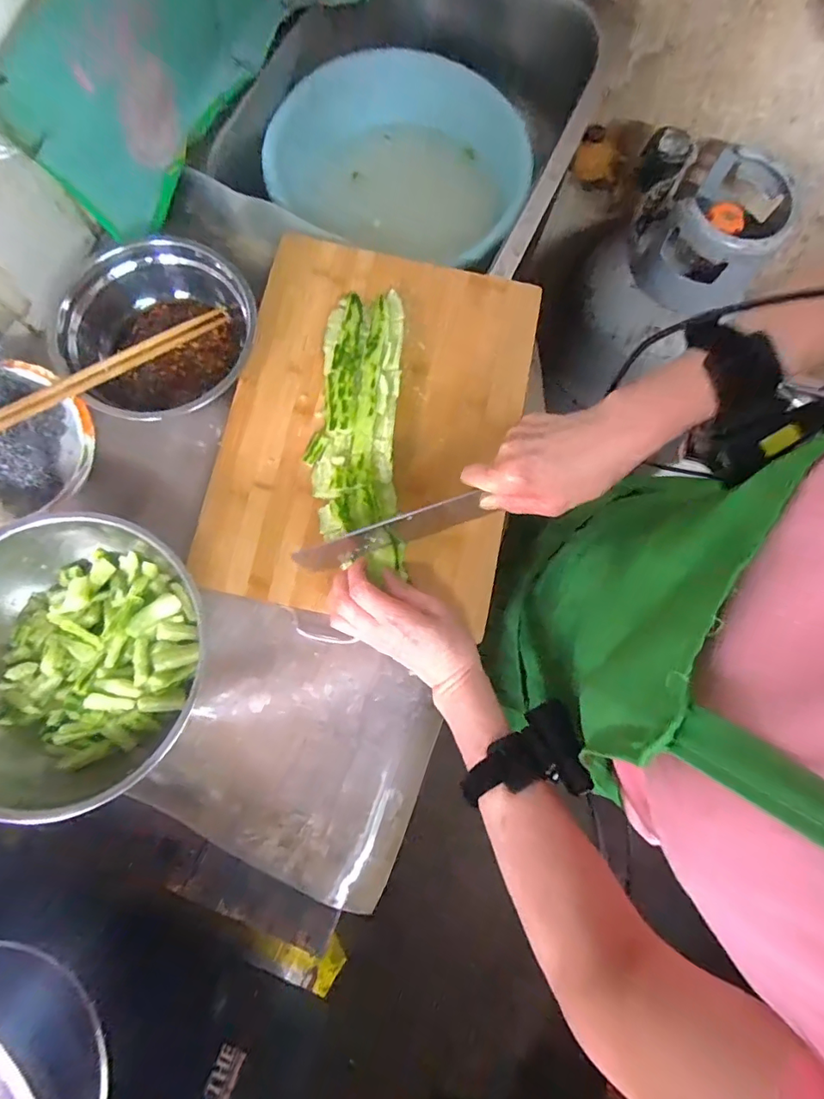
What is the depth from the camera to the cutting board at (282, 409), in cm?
47.2
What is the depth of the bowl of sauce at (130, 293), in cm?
46.6
